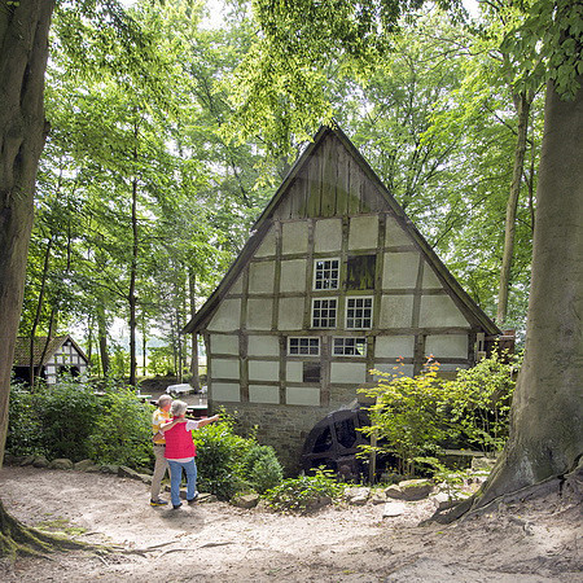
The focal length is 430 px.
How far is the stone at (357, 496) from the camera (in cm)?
614.5
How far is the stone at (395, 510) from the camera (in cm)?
506.2
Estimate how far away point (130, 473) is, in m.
7.03
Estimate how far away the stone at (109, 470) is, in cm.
713.3
